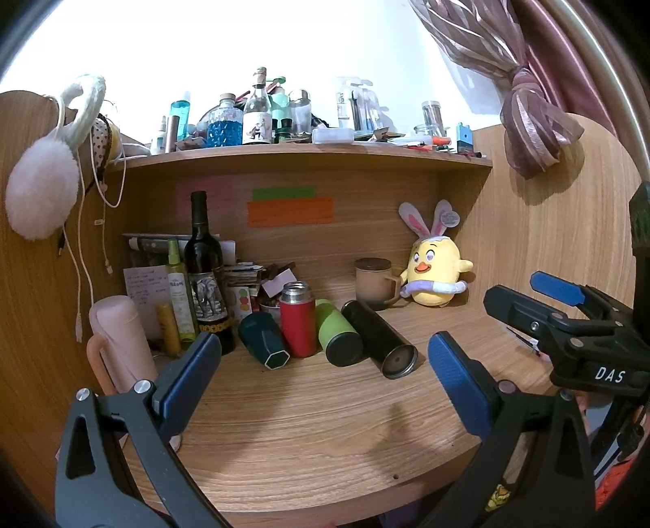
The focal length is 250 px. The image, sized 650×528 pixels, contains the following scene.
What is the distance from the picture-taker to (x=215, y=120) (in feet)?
1.11

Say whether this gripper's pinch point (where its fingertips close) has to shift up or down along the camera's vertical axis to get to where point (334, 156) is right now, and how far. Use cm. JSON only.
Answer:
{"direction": "up", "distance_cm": 21.8}

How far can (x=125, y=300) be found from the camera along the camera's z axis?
0.871 ft

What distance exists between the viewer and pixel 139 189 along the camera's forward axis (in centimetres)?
42.4

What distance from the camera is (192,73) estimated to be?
44.4 centimetres

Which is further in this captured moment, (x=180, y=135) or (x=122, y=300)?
(x=180, y=135)

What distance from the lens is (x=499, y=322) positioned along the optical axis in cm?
46.8

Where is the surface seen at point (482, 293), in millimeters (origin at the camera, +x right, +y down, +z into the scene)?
(390, 74, 525)

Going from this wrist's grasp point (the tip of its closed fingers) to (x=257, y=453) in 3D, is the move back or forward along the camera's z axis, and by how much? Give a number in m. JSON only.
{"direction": "forward", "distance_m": 0.085}

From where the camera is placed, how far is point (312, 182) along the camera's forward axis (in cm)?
58.1

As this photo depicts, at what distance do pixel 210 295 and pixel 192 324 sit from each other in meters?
0.09

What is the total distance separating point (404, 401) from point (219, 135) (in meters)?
0.49

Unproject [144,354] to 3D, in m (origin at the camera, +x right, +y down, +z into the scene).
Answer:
(-0.261, 0.132, 0.274)

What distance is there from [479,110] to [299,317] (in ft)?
2.20

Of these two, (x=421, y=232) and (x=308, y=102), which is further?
(x=421, y=232)

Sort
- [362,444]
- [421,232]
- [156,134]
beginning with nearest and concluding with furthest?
[362,444] → [156,134] → [421,232]

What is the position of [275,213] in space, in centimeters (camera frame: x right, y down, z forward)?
(-11.8, -12.0, 57.8)

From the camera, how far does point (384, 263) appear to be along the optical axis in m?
0.58

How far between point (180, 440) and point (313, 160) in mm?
488

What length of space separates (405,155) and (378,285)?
304 mm

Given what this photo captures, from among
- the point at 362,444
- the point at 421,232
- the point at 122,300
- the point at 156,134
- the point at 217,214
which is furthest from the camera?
the point at 421,232

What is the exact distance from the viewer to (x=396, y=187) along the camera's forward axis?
0.63 meters

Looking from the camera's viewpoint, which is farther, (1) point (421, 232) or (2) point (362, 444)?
(1) point (421, 232)

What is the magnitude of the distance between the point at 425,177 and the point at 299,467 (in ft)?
2.35

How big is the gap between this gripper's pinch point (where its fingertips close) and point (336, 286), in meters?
0.53

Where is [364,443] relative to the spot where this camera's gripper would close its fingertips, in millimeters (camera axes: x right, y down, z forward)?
(46, 173, 100)

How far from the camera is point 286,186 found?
56.9 cm
